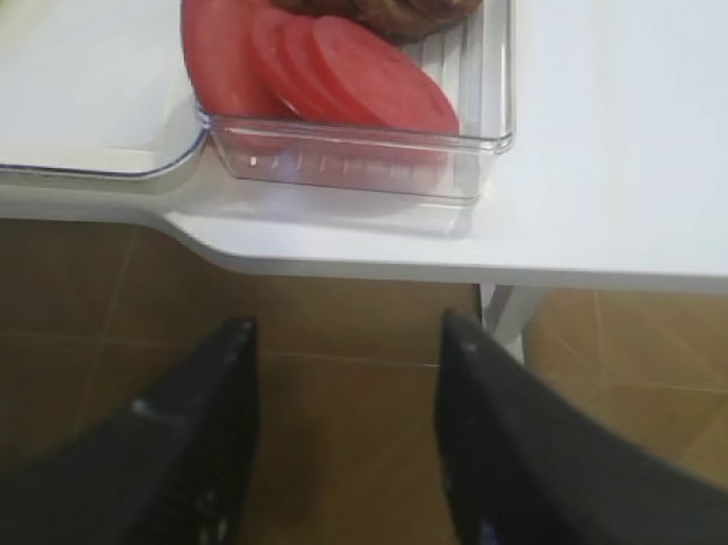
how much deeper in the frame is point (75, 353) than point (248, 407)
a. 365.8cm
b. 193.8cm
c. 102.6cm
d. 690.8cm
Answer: c. 102.6cm
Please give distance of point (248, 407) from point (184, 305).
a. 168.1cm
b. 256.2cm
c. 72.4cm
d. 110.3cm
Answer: d. 110.3cm
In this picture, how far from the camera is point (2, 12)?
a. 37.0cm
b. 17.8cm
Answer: a. 37.0cm
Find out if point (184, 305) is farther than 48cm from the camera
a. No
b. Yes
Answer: b. Yes
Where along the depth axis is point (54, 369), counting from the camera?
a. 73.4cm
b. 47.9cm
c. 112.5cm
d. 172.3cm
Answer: c. 112.5cm
